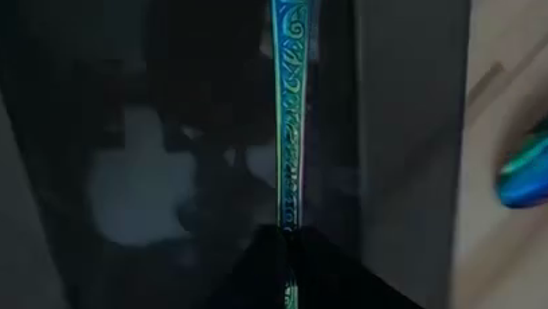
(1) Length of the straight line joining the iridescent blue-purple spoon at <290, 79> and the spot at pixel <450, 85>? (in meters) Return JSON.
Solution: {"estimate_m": 0.095}
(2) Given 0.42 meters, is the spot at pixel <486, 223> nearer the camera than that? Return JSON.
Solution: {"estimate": true}
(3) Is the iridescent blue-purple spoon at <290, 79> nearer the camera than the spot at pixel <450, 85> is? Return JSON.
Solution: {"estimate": true}
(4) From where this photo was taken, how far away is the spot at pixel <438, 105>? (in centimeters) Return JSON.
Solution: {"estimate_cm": 16.8}
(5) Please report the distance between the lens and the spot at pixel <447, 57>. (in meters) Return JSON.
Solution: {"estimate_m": 0.162}
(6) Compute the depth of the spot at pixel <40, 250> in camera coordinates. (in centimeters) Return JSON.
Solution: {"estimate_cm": 15.7}
